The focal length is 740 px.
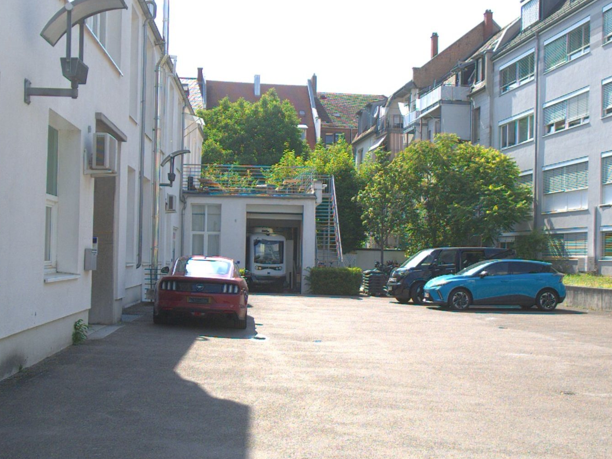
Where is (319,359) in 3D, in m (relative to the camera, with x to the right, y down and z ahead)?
(0.20, 1.81, 10.69)

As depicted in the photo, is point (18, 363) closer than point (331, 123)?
Yes

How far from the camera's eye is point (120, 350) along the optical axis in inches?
421

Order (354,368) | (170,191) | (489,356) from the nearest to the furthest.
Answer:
(354,368), (489,356), (170,191)

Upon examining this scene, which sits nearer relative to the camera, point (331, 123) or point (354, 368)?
point (354, 368)

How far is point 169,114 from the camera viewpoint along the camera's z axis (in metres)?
27.9

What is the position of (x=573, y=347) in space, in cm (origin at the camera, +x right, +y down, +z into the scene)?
(468, 197, 1312)

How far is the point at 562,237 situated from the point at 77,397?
32.6 m

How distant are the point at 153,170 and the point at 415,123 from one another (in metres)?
34.9

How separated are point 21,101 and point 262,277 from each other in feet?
81.2

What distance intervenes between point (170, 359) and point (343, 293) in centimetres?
1978

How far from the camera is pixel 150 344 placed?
11568mm

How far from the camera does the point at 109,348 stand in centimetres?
1081

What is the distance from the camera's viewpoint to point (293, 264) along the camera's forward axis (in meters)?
36.0

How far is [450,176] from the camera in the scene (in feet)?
122

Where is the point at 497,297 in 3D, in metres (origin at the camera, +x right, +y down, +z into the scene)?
(5.78, 1.96, 22.58)

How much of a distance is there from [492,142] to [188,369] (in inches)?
1481

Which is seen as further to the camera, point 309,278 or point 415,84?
point 415,84

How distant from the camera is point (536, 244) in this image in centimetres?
3563

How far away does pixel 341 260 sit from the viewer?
35.2m

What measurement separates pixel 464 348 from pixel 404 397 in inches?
191

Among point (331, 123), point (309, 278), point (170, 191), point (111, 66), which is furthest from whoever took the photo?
point (331, 123)

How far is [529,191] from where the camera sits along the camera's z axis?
3875 centimetres
